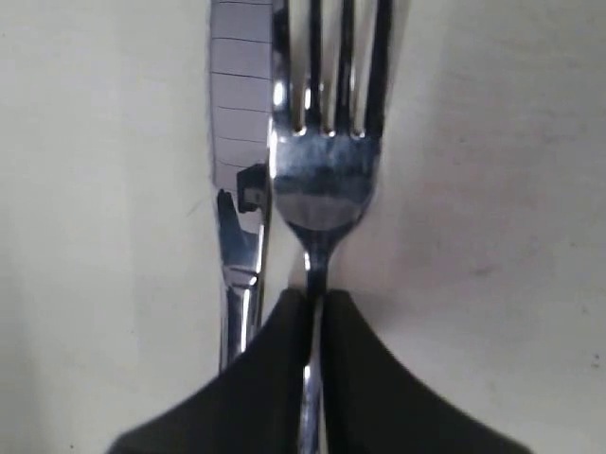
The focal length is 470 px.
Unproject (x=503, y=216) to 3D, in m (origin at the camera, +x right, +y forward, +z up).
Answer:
(0.044, 0.102, -0.002)

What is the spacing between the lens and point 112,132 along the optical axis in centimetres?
12.3

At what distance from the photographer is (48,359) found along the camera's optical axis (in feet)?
0.526

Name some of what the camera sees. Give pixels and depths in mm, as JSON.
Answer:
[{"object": "knife", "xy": [238, 142], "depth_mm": 111}, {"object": "fork", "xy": [321, 188], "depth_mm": 107}]

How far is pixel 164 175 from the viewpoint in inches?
4.83

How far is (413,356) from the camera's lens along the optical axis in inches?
4.72

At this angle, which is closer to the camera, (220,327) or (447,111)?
(447,111)

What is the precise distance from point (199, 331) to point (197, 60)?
7.6cm

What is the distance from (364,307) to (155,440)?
0.239 feet

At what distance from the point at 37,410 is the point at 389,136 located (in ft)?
0.531

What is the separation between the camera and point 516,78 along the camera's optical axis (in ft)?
0.304

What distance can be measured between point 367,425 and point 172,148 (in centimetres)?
8.4

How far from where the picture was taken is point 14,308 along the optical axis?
157 mm

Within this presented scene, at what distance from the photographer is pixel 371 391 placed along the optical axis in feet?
0.236

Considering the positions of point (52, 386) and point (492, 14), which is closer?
point (492, 14)

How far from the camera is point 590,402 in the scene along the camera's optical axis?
110 mm

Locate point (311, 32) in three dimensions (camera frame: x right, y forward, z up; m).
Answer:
(0.002, 0.099, 0.037)

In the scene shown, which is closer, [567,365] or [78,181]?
[567,365]
